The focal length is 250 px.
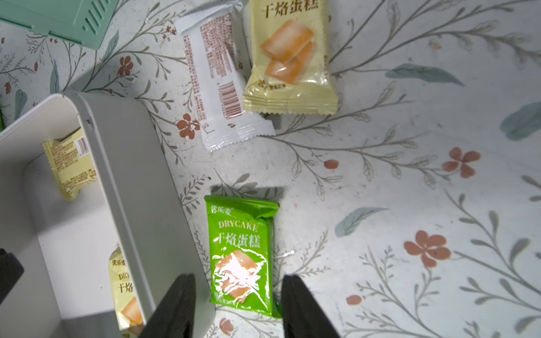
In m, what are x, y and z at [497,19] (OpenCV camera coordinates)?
(0.108, -0.068, 0.128)

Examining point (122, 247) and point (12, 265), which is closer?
point (122, 247)

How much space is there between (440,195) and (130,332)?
23.6 centimetres

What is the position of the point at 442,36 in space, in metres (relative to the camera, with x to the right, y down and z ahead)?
(0.087, -0.064, 0.134)

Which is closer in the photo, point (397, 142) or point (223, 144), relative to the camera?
point (397, 142)

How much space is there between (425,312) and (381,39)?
0.144m

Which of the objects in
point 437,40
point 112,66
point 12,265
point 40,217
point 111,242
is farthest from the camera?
point 40,217

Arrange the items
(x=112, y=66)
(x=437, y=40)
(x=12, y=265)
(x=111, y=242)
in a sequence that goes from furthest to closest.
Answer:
(x=111, y=242) → (x=112, y=66) → (x=12, y=265) → (x=437, y=40)

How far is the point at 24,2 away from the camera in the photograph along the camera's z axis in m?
0.132

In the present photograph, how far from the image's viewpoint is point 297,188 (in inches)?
6.56

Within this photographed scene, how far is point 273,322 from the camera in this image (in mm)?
186

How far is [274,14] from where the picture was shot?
0.456 feet

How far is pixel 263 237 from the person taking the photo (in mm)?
163

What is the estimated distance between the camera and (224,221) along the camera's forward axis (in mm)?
169

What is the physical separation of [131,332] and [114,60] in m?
0.209

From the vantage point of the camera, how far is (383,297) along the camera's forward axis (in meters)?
0.162

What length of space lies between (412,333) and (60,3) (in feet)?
0.977

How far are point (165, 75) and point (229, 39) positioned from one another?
0.214ft

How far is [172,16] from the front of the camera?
0.172m

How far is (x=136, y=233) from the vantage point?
14.6 cm

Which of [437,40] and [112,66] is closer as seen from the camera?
[437,40]

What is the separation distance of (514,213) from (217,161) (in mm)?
164

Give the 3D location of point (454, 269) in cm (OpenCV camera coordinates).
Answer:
(9.6, 4.9, 15.0)
